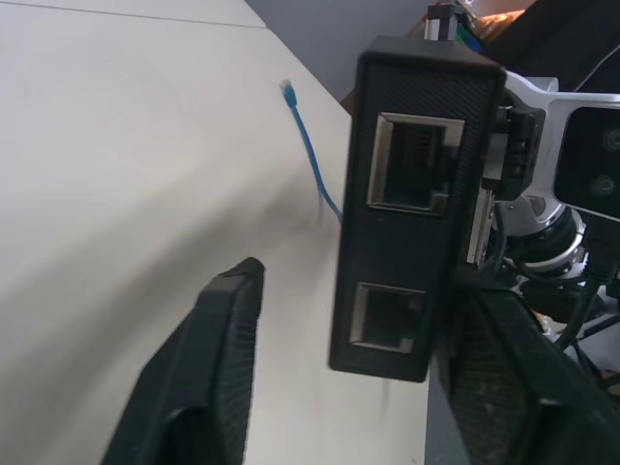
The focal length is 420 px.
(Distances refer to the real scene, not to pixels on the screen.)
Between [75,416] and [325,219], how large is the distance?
0.262m

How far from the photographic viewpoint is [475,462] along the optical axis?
0.237 ft

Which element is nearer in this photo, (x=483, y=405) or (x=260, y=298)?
(x=483, y=405)

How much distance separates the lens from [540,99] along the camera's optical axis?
160 mm

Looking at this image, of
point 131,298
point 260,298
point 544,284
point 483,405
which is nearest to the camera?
point 483,405

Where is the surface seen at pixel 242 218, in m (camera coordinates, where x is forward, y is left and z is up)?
(0.281, 0.045, 0.010)

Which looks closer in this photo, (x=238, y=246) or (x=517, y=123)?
(x=517, y=123)

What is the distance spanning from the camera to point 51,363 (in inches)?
5.69

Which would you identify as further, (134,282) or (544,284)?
(544,284)

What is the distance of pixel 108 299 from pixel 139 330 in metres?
0.018

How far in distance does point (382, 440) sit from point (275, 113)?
12.38 inches

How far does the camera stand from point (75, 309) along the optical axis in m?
0.161

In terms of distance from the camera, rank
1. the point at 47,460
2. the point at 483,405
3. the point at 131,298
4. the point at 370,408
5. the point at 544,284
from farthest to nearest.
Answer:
the point at 544,284
the point at 370,408
the point at 131,298
the point at 47,460
the point at 483,405

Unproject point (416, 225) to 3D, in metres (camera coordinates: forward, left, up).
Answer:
(0.077, -0.020, 0.001)

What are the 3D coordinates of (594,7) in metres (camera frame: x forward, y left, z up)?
(0.824, -0.563, 0.446)

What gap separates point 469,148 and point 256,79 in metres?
0.410

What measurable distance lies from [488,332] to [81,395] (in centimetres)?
14.1

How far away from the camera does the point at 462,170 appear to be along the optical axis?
7.4 cm

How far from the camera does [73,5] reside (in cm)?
27.9

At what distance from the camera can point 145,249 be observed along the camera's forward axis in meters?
0.204

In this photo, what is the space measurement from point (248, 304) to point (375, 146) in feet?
0.135

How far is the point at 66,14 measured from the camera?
0.269 meters

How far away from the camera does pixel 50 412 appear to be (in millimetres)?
135
